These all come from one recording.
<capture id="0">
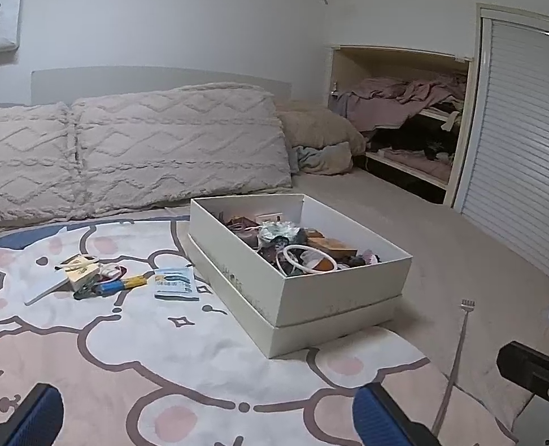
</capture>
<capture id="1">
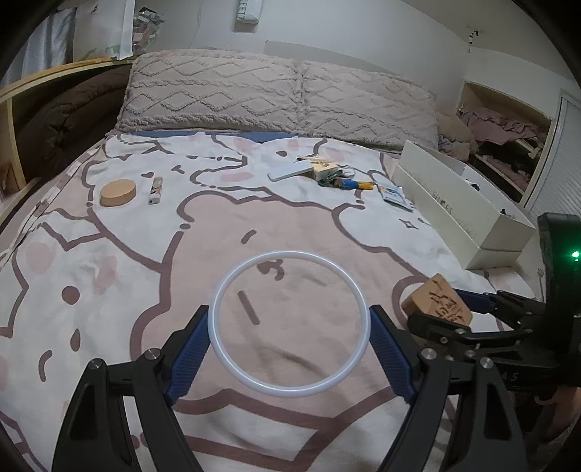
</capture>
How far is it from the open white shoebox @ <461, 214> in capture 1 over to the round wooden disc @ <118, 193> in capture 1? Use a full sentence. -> From the open white shoebox @ <461, 214> in capture 1 to the round wooden disc @ <118, 193> in capture 1 it is 57.0 centimeters.
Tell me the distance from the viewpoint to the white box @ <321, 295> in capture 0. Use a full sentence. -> The depth of the white box @ <321, 295> in capture 0 is 43.4 centimeters.
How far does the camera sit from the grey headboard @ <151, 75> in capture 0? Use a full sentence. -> The range from the camera to the grey headboard @ <151, 75> in capture 0 is 128.1 centimeters.
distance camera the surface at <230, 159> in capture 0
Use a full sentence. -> The camera's distance to the surface at <230, 159> in capture 0 comes out to 104.6 centimeters.
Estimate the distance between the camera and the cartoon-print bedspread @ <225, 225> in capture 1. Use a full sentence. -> The depth at the cartoon-print bedspread @ <225, 225> in capture 1 is 27.4 centimeters.
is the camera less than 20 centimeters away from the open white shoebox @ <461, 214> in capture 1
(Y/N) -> N
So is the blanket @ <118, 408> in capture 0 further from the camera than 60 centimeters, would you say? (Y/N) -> N
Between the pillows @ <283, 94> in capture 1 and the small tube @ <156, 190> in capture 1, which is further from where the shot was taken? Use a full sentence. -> Out of the small tube @ <156, 190> in capture 1 and the pillows @ <283, 94> in capture 1, the one further from the camera is the pillows.
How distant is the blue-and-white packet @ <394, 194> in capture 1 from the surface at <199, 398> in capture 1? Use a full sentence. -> From the surface at <199, 398> in capture 1 to the blue-and-white packet @ <394, 194> in capture 1 it is 45.5 centimeters.
